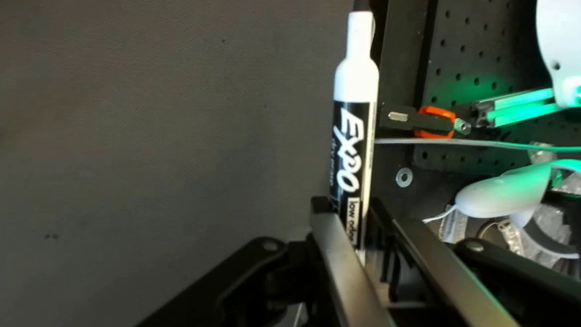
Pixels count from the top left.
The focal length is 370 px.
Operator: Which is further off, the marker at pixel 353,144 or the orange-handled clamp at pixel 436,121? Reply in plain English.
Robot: The farther one is the orange-handled clamp.
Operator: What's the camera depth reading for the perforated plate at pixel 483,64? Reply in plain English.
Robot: 351 mm or so.
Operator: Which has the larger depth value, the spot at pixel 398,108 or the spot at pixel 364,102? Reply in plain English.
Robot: The spot at pixel 398,108 lies farther out.
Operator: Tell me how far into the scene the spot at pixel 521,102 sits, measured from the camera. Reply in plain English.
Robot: I'd say 341 mm.
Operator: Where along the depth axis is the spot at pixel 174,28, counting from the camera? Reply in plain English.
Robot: Estimated at 246 mm.
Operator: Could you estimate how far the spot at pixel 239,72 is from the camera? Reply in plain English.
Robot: Estimated at 266 mm.
